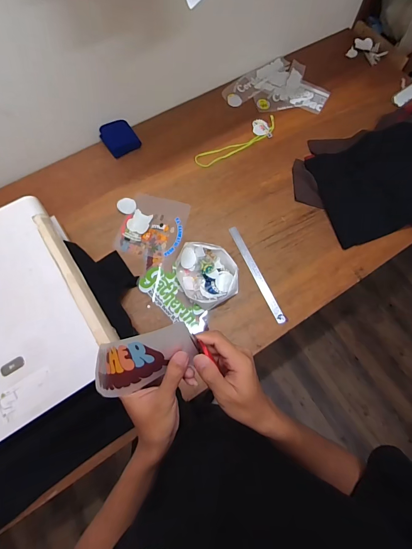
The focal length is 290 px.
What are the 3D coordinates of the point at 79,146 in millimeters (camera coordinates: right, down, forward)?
(-451, -455, 1040)

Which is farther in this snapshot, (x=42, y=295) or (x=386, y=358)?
(x=386, y=358)

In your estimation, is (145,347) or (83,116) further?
(83,116)

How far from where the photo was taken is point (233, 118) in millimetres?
1102

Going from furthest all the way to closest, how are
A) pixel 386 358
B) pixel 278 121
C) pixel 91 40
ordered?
pixel 386 358 → pixel 278 121 → pixel 91 40

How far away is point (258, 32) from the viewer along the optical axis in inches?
44.01

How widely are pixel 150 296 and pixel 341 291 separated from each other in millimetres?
570

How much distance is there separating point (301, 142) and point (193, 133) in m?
0.397

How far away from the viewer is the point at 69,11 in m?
0.797

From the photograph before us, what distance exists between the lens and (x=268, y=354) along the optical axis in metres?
1.554

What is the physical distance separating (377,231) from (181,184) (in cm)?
67.5

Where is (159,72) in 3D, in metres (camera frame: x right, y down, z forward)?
(-0.162, -0.707, 1.021)

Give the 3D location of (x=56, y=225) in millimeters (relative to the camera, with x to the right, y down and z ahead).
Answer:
(-428, -140, 837)

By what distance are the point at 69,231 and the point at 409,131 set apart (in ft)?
3.746

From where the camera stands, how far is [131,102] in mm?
1037

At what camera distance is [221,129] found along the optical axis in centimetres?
107.7

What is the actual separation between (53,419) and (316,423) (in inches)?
50.41

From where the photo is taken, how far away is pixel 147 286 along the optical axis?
864mm

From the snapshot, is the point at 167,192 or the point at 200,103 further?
the point at 200,103

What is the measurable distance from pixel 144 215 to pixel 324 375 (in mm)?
1273

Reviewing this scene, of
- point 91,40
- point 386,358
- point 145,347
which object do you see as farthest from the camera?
point 386,358

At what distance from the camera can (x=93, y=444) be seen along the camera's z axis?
73.0 cm

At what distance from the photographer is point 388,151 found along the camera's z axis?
0.977 metres
